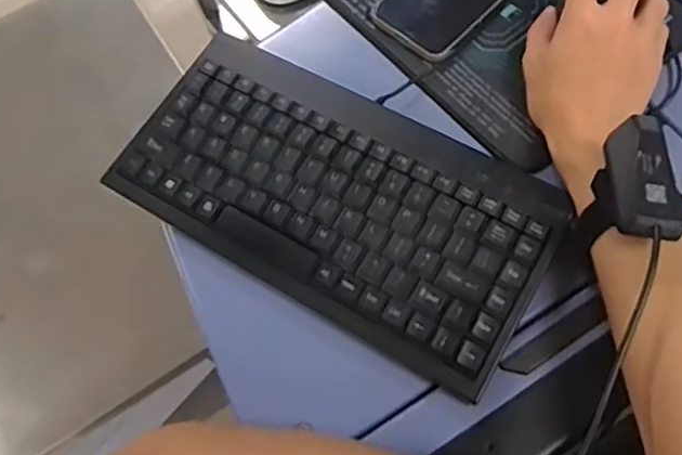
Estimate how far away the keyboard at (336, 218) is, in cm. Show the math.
Endpoints: (162, 104), (528, 305)
Actual span ~ 28.5 cm
Apparent span = sqrt((528 - 162)**2 + (305 - 104)**2) = 418 px
Focal length ~ 650 px
Depth = focal length * actual span / apparent span = 650 * 28.5 / 418 = 44.3 cm
